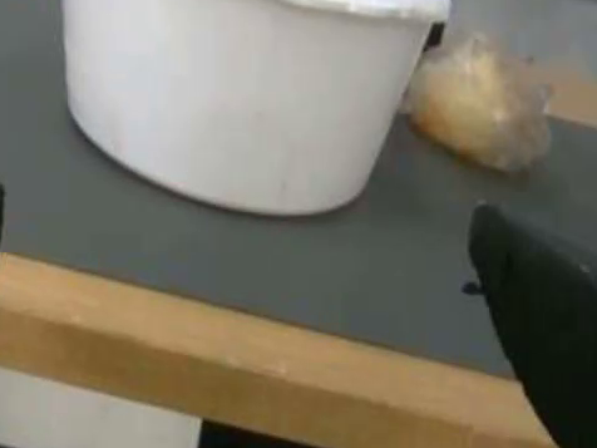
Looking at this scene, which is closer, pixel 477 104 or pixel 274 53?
pixel 274 53

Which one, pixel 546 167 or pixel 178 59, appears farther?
pixel 546 167

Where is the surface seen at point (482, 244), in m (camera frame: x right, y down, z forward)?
(0.033, 0.003, 0.121)

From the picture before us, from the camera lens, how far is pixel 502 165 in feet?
1.537

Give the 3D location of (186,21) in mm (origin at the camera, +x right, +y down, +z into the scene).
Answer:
(-51, -68, 269)

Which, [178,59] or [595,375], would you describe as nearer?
[595,375]

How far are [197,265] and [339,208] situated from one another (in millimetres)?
110

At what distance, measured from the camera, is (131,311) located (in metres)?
0.238

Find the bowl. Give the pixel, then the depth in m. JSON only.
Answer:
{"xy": [238, 47], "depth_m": 0.273}

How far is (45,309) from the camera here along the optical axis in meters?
0.224

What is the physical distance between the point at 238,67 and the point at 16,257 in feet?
0.382

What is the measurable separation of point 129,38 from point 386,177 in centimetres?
19.5

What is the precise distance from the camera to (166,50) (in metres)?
0.276

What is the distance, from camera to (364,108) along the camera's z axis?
318 millimetres

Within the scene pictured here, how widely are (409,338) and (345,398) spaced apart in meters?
0.048

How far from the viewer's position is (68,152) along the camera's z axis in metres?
0.316

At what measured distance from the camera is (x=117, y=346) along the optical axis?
9.03 inches

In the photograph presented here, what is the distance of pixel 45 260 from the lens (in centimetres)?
24.2
